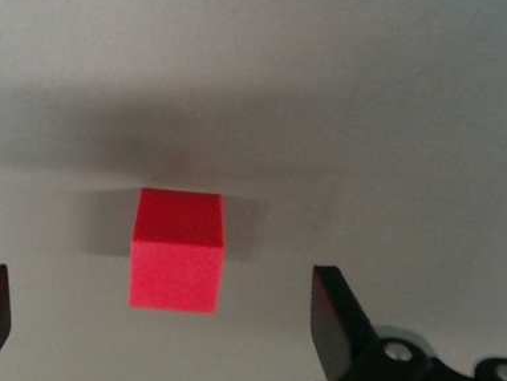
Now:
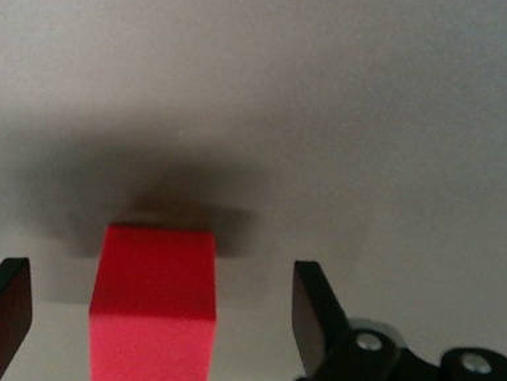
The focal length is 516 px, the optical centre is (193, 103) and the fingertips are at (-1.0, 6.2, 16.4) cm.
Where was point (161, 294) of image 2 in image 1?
[181, 230]
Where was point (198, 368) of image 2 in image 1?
[210, 289]
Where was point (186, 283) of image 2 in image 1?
[199, 224]
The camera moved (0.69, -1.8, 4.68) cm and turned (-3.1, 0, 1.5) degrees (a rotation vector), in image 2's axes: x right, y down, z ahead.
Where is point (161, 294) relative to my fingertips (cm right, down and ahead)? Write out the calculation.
Match in image 1: (181, 230)
Lens distortion: small
Corrected for the turn = (181, 230) rotated by (3.1, 0, -1.5) degrees = (184, 201)
Disparity in y = 201 - 294 = -93 px
Pixels from centre = 201 - 103 = 98 px
Depth = (focal length * move down - pixels from centre * move ahead) / disparity = (516 * (-1.8) - 98 * 4.68) / (-93) = (-928.8 - 458.64) / (-93) = -1387.44 / (-93) = 14.9 cm
Right of the camera = (x - centre x) * depth / focal length = (161 - 193) * 14.9 / 516 = -0.9 cm
Down from the camera = (y - centre y) * depth / focal length = (294 - 103) * 14.9 / 516 = 5.5 cm
From the fingertips = (right, down, depth) - fingertips = (-0.9, 5.5, 14.9) - (-1.0, 6.2, 16.4) = (0.1, -0.7, -1.5) cm
Between the fingers? yes
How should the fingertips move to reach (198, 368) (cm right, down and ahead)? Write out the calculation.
Match in image 1: (210, 289)
Lens distortion: small
Corrected for the turn = (210, 289) rotated by (3.1, 0, -1.5) degrees = (214, 258)
Disparity in y = 258 - 368 = -110 px
Pixels from centre = 258 - 103 = 155 px
Depth = (focal length * move down - pixels from centre * move ahead) / disparity = (516 * (-1.8) - 155 * 4.68) / (-110) = (-928.8 - 725.4) / (-110) = -1654.2 / (-110) = 15.0 cm
Right of the camera = (x - centre x) * depth / focal length = (198 - 193) * 15.0 / 516 = 0.1 cm
Down from the camera = (y - centre y) * depth / focal length = (368 - 103) * 15.0 / 516 = 7.7 cm
From the fingertips = (right, down, depth) - fingertips = (0.1, 7.7, 15.0) - (-1.0, 6.2, 16.4) = (1.1, 1.5, -1.4) cm
Between the fingers? maybe
